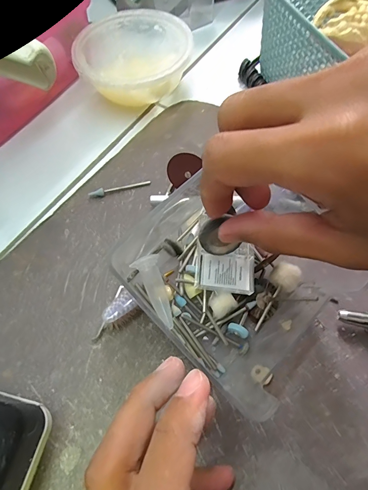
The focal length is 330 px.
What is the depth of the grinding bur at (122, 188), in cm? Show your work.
Endpoints: (88, 194), (150, 184)
Real span ≈ 4.9 cm
Span in the image = sqrt((150 - 88)^2 + (194 - 184)^2) = 63 px
Distance = focal length * real span / span in the image = 330 * 4.9 / 63 = 25.7 cm
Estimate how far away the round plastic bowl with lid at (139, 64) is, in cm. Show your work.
Endpoints: (71, 57), (190, 57)
Real span ≈ 10.9 cm
Span in the image = 190 - 71 = 119 px
Distance = focal length * real span / span in the image = 330 * 10.9 / 119 = 30.2 cm
